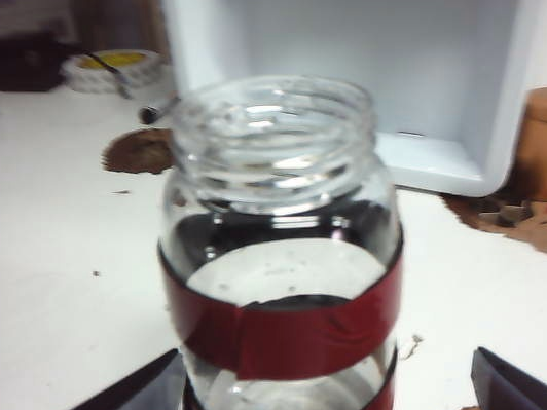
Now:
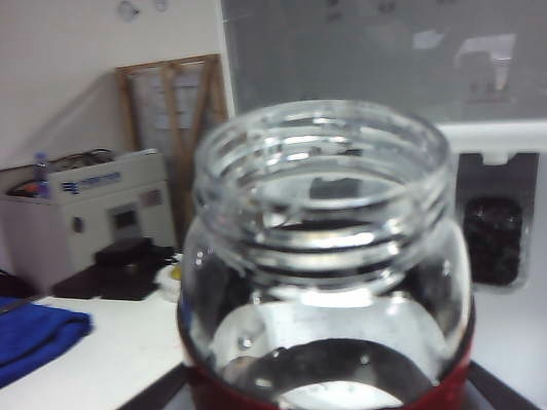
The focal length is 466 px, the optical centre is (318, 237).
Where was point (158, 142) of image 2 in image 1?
out of view
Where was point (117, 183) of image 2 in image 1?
[11, 7]
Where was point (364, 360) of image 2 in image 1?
moved
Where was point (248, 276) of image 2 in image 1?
moved
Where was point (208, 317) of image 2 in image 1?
moved
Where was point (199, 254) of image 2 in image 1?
moved
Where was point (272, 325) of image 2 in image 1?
moved
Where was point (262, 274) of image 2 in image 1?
moved
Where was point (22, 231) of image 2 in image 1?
out of view
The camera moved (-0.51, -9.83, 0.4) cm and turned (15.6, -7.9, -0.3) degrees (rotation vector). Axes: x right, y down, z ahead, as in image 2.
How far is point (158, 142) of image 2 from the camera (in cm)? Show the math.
In image 1: out of view, so can't triangulate
Estimated depth ≈ 212.4 cm
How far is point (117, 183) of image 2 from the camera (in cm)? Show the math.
In image 1: (11, 7)
Lens distortion: small
Corrected for the turn = (11, 7) rotated by (-15.6, 7.9, 0.3) degrees = (118, 158)
Disparity in y = 158 - 183 = -25 px
Pixels from centre = 158 - 237 = -79 px
Depth = (focal length * move down - pixels from centre * move ahead) / disparity = (466 * (-9.83) - (-79) * 0.4) / (-25) = (-4580.78 - (-31.6)) / (-25) = -4549.18 / (-25) = 182.0 cm
